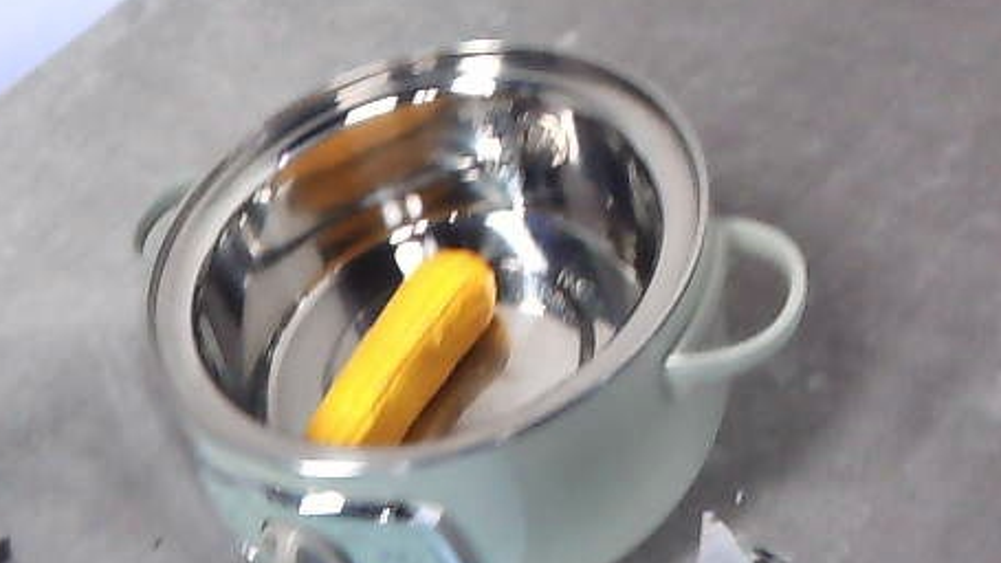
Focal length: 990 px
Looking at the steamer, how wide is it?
I'd say 9.4 inches.
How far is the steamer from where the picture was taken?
It's 13.7 inches away.
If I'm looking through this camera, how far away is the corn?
I'd estimate 17.4 inches.
